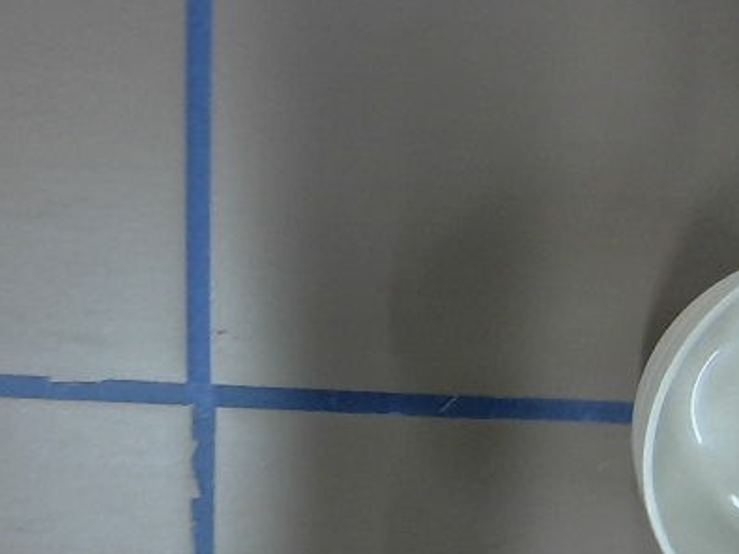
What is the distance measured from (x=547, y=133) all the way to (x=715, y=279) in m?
0.093

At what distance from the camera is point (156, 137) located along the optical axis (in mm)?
344

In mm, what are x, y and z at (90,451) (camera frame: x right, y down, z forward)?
(-118, 74, 363)

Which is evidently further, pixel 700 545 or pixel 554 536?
pixel 554 536

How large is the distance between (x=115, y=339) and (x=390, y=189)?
0.422 feet

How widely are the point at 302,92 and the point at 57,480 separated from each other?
192mm

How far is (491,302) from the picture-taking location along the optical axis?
1.172ft

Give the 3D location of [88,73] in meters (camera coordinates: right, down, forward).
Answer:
(-0.109, -0.078, 0.340)

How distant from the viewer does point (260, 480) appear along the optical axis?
367 mm

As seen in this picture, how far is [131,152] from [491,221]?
0.145 m

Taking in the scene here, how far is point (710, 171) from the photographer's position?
35.2cm

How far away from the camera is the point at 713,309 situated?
0.295m

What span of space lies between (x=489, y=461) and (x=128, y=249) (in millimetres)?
174

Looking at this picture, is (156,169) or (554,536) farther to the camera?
(554,536)

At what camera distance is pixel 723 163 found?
0.351 metres

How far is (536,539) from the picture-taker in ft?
1.227

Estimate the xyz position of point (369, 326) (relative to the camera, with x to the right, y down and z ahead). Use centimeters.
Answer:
(0.0, 2.1, 35.8)

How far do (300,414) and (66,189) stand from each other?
0.131 meters

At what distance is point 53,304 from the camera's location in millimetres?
354

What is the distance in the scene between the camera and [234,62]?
0.341 m
